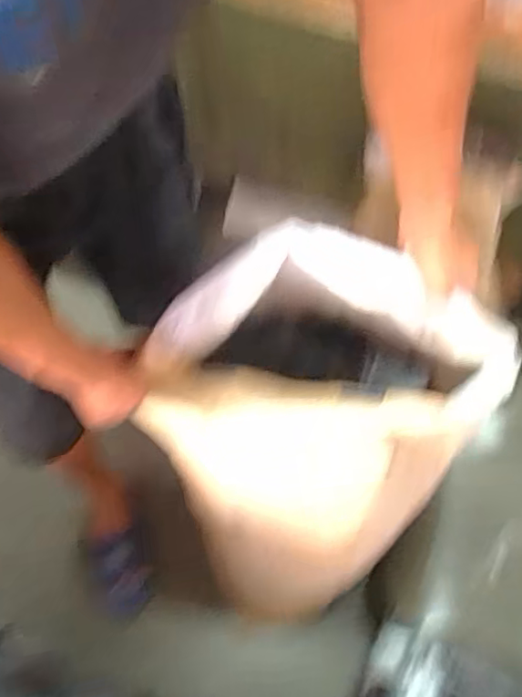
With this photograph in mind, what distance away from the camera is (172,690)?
914 mm

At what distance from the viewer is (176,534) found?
109.9 centimetres

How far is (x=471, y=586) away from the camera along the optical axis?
963 mm

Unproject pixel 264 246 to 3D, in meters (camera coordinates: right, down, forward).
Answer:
(0.004, -0.131, 0.750)

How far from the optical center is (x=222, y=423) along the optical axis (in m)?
0.666

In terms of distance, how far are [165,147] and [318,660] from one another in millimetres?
839

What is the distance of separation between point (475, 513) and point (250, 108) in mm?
990

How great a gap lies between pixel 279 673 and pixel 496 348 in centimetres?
65.9

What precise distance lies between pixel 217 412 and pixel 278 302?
0.287 metres

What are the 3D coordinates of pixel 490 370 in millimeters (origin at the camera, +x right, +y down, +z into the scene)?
(259, 26, 663)

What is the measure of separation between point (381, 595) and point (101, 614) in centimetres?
50.6

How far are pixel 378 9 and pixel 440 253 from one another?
24.2cm

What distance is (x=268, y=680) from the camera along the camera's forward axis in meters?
0.939

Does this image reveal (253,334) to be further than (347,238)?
Yes

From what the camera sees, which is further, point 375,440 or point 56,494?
point 56,494

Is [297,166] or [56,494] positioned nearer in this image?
[56,494]

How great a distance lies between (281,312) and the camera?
0.894 metres

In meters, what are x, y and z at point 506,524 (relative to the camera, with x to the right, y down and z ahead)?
(0.419, 0.302, 0.991)

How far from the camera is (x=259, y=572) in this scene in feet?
3.014

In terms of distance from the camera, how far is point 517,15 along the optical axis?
64.6 centimetres

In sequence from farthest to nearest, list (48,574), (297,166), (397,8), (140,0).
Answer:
(297,166) > (48,574) > (397,8) > (140,0)

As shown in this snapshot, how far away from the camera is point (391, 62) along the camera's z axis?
45.4cm

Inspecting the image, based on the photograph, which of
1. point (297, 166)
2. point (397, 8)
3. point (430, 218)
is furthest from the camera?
point (297, 166)
